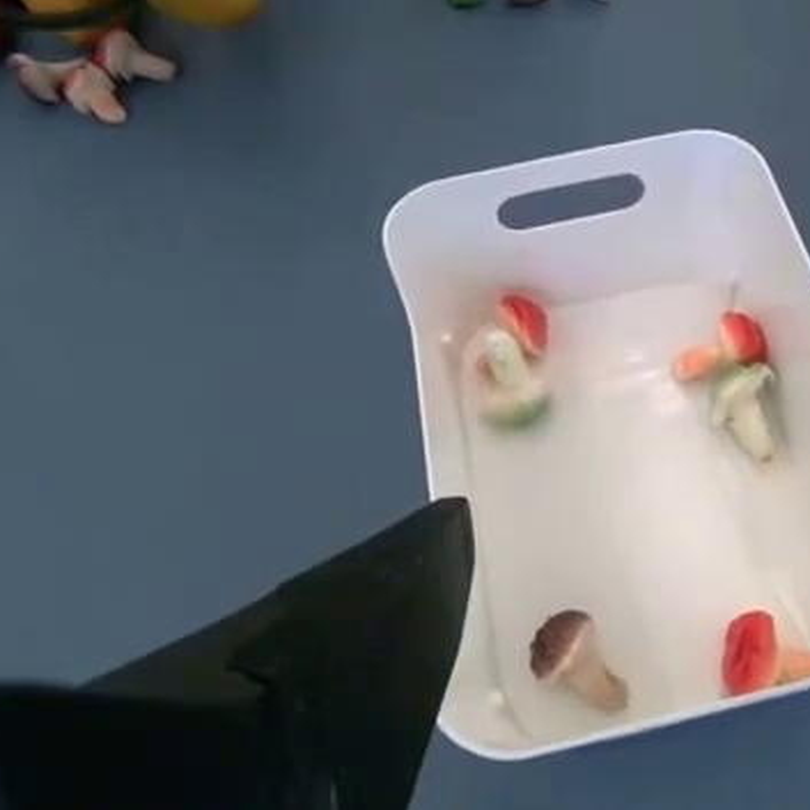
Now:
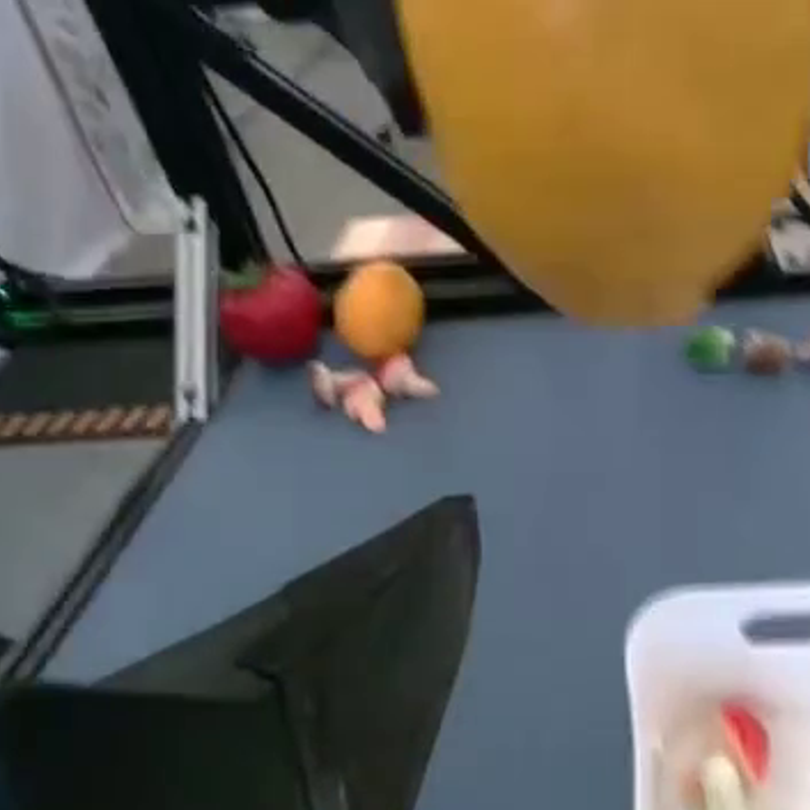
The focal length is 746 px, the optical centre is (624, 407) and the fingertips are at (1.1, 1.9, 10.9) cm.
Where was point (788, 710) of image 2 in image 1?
[562, 293]
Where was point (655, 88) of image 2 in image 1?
out of view
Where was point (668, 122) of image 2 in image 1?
out of view
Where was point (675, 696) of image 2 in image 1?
[454, 296]
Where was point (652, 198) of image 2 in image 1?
out of view
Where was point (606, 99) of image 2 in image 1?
out of view
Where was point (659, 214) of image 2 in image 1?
out of view
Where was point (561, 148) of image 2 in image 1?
out of view
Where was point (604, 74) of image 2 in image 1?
out of view
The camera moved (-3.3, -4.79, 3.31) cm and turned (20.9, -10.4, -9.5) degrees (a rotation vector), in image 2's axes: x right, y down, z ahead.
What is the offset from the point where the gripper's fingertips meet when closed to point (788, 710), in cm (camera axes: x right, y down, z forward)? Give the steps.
Same point in image 1: (562, 293)
Lens distortion: small
Corrected for the turn = (562, 293) rotated by (-20.9, 10.4, 9.5) degrees = (696, 571)
Parallax in y = 571 - 710 = -139 px
Pixels from centre = 571 - 407 = 164 px
Depth = (focal length × move down - pixels from centre × move ahead) / parallax = (746 × (-4.79) - 164 × 3.31) / (-139) = (-3573.34 - 542.84) / (-139) = -4116.18 / (-139) = 29.6 cm
Right of the camera = (x - centre x) × depth / focal length = (788 - 624) × 29.6 / 746 = 6.5 cm
Down from the camera = (y - centre y) × depth / focal length = (710 - 407) × 29.6 / 746 = 12.0 cm
From the fingertips = (right, down, depth) - fingertips = (6.5, 12.0, 29.6) - (1.1, 1.9, 10.9) = (5.4, 10.1, 18.7) cm
Between the fingers? no
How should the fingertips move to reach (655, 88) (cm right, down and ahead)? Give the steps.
Same point in image 1: out of view, so can't triangulate
Depth ≈ 10.1 cm
Right of the camera = (x - centre x) × depth / focal length = (655 - 624) × 10.1 / 746 = 0.4 cm
Down from the camera = (y - centre y) × depth / focal length = (88 - 407) × 10.1 / 746 = -4.3 cm
From the fingertips = (right, down, depth) - fingertips = (0.4, -4.3, 10.1) - (1.1, 1.9, 10.9) = (-0.7, -6.2, -0.8) cm
Between the fingers? no
